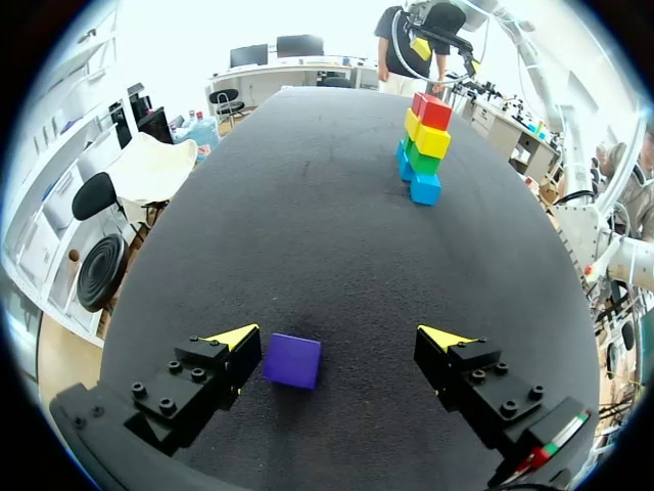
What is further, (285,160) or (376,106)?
(376,106)

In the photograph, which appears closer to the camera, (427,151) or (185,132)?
(427,151)

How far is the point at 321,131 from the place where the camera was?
1.184 feet

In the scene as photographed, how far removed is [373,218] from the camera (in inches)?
9.00

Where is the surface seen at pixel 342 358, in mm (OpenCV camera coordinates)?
(4, 78, 142)

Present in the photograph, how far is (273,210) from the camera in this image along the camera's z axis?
0.226m

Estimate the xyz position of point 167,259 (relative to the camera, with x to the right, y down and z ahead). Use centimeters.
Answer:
(-18.0, 1.0, 17.6)

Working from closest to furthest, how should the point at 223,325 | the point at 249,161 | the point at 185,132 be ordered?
the point at 223,325 < the point at 249,161 < the point at 185,132

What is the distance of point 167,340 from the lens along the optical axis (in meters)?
0.129

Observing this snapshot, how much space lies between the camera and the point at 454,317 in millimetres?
164

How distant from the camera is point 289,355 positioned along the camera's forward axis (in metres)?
0.114

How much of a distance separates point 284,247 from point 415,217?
14.8cm

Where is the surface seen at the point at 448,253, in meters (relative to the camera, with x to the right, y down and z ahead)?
(0.118, 0.003, 0.207)

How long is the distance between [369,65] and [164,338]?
2870 millimetres

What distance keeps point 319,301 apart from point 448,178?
280mm

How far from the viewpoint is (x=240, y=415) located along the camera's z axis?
0.349ft

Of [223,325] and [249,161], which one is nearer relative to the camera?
[223,325]

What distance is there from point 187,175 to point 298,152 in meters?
1.021

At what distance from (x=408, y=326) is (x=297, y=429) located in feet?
0.378

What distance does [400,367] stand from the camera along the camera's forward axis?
0.138 meters

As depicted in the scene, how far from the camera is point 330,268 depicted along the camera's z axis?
188 millimetres

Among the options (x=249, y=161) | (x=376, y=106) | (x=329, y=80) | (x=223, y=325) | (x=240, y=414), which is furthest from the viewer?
(x=329, y=80)

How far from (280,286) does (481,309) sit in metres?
0.189
